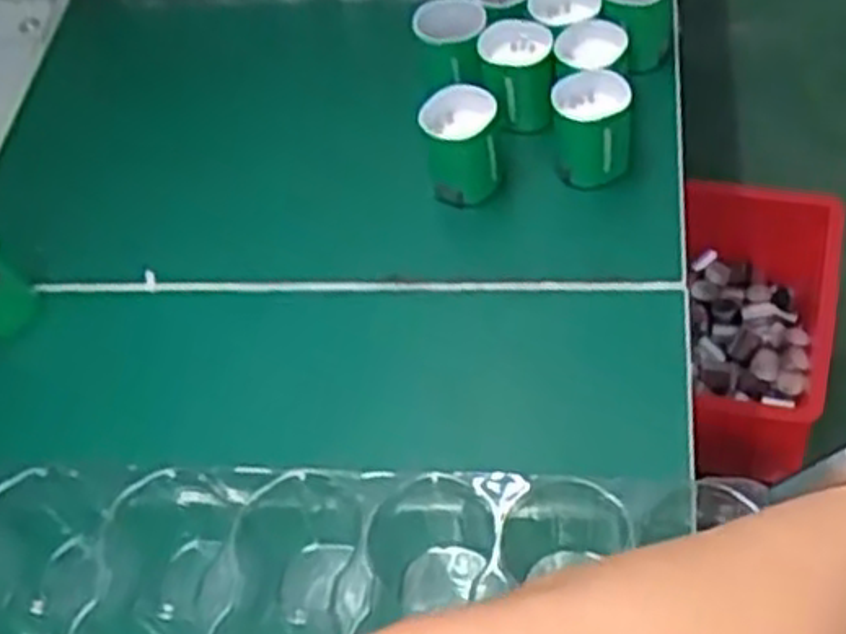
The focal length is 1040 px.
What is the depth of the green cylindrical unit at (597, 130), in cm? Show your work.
Opposite edges: (590, 70), (590, 190)
Actual span ≈ 4.8 cm
Span in pixels = 190 - 70 = 120 px
Distance = focal length * actual span / span in pixels = 1040 * 4.8 / 120 = 41.6 cm
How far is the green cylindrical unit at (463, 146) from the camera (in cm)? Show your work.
Opposite edges: (456, 84), (460, 207)
Actual span ≈ 4.9 cm
Span in pixels = sqrt((460 - 456)^2 + (207 - 84)^2) = 123 px
Distance = focal length * actual span / span in pixels = 1040 * 4.9 / 123 = 41.4 cm
